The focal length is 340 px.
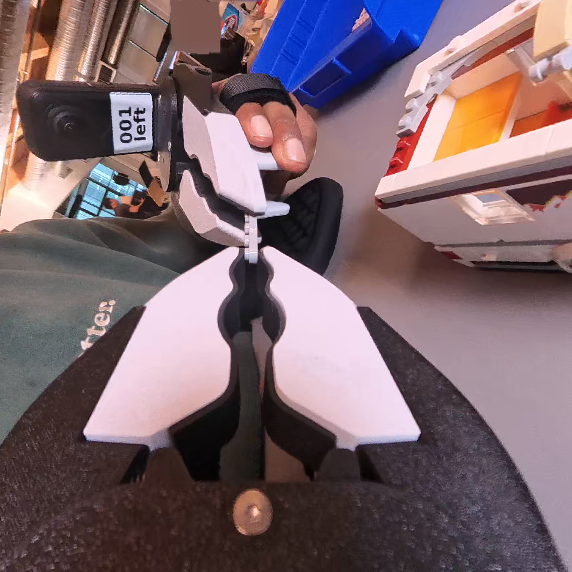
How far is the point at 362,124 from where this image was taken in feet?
1.078

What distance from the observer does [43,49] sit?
406.8 centimetres

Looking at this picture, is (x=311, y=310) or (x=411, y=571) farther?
(x=311, y=310)

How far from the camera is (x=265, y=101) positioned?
0.650 ft

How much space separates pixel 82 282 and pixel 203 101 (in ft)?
0.686

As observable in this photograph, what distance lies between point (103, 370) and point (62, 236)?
329mm

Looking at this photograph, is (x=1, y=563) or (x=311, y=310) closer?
(x=1, y=563)

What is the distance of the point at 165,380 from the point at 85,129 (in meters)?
0.203

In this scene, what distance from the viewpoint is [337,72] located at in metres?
0.346

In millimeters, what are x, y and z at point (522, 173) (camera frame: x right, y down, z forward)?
(60, -29, 94)

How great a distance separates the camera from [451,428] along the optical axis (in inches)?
2.74

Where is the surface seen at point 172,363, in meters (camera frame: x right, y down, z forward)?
(-0.027, 0.018, 0.076)

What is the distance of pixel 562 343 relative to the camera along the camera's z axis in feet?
0.420

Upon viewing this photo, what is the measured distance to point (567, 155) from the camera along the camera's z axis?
0.083 meters

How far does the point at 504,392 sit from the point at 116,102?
0.256 metres

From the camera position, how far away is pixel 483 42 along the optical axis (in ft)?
0.397

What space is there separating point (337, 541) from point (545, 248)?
118 mm

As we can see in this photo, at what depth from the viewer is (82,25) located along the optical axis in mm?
4039

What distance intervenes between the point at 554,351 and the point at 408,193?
74 millimetres

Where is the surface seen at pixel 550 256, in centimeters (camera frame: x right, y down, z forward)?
(8.8, -1.1, 12.6)
